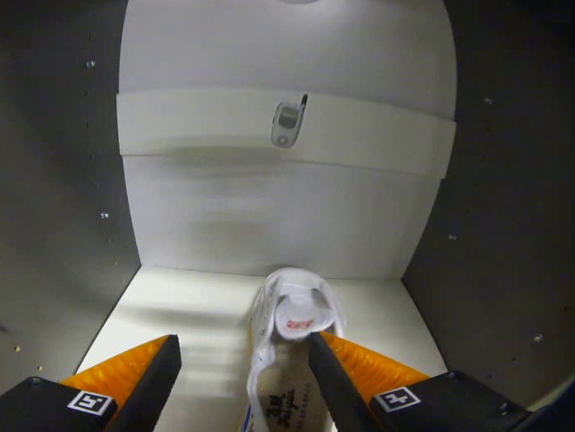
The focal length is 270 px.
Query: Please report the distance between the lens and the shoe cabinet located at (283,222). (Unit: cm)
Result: 27.7 centimeters
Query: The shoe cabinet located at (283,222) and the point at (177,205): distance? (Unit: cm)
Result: 11.0 centimeters
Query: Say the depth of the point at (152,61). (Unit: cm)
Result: 17.8 centimeters
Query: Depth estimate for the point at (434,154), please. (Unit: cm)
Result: 24.7 centimeters
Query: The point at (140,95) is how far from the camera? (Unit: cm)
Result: 19.3 centimeters
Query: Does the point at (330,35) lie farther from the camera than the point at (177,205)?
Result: no
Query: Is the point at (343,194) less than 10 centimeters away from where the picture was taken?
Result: no
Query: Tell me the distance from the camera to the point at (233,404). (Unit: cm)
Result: 16.1 centimeters
